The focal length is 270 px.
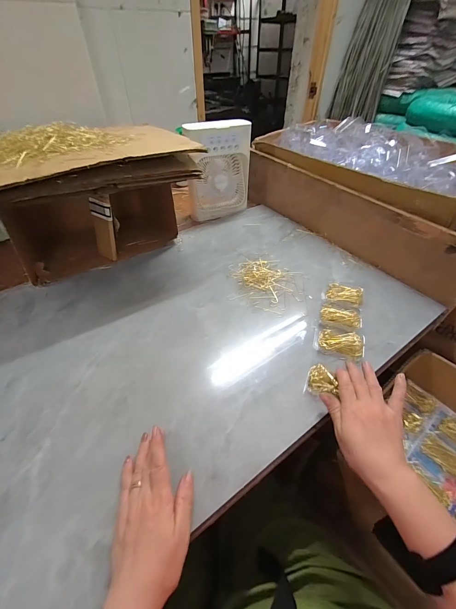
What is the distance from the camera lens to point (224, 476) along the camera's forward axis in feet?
1.142

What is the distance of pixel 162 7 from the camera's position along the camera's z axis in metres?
0.817

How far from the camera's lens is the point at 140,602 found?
244mm

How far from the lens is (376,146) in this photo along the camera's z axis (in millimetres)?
699

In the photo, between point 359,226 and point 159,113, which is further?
point 159,113

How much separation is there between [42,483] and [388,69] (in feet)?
6.256

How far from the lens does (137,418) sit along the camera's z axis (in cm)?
39.9

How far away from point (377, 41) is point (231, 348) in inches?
63.63

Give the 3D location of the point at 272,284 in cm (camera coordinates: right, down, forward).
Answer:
(10.1, -4.4, 61.0)

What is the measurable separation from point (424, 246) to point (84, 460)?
0.718 metres

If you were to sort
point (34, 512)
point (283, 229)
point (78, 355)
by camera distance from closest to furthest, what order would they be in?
point (34, 512) → point (78, 355) → point (283, 229)

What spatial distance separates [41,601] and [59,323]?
1.312 ft

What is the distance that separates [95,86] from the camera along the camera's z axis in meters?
0.720

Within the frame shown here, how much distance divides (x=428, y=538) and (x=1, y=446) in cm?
53.5

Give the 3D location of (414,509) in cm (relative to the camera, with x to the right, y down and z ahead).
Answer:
(20.4, 22.4, 29.4)

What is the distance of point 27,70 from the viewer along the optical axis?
0.633 metres

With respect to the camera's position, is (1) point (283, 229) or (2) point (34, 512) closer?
(2) point (34, 512)

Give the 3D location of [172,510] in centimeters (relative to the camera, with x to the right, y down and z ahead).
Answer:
(-6.0, 21.9, 28.6)

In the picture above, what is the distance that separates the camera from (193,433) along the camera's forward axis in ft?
1.273

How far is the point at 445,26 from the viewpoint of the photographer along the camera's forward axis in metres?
1.153

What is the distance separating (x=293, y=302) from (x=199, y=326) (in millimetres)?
209

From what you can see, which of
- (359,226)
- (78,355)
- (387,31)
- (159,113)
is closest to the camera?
(78,355)

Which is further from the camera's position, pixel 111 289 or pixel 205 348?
pixel 111 289
